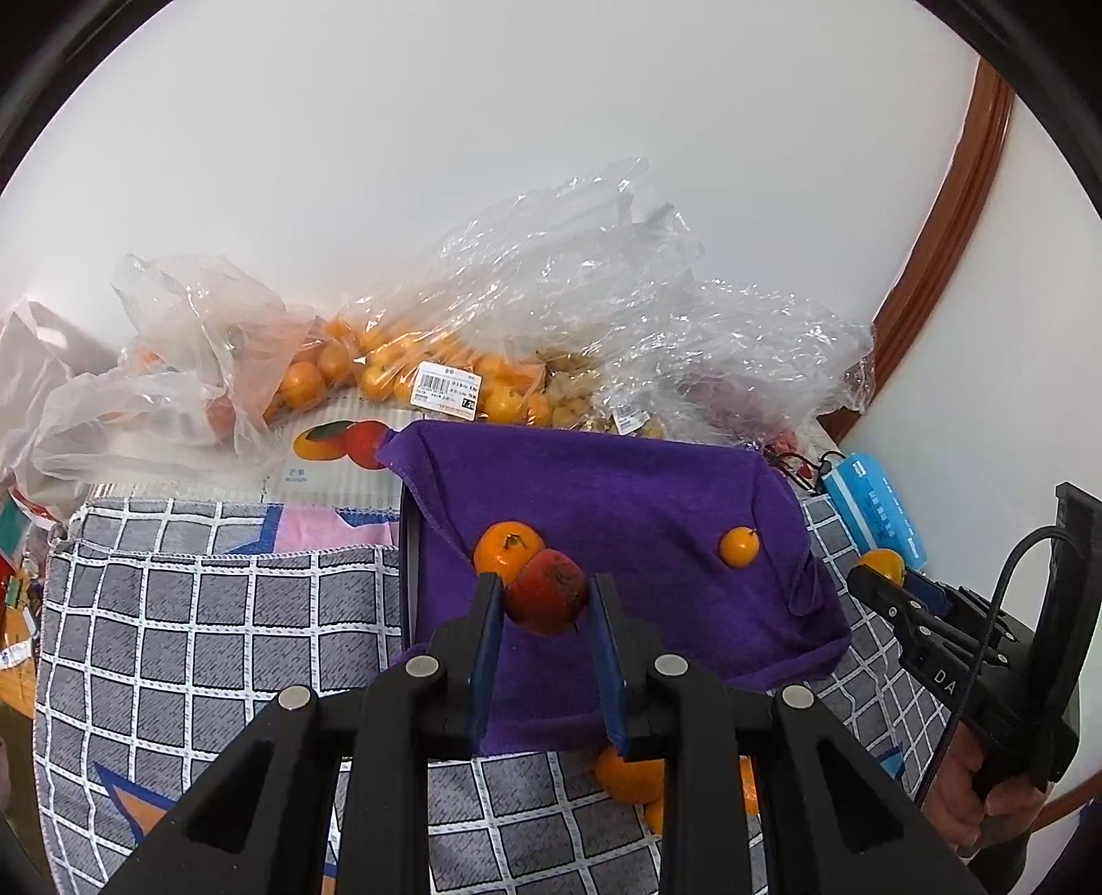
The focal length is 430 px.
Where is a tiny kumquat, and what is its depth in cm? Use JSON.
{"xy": [739, 546], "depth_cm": 30.1}
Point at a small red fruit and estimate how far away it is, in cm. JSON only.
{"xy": [548, 599], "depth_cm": 11.1}
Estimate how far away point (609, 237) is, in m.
0.31
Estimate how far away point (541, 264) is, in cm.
30.7
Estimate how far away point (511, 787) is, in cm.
17.9
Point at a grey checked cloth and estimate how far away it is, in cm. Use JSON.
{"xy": [207, 620], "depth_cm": 18.1}
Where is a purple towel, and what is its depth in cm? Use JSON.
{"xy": [620, 496], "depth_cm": 33.3}
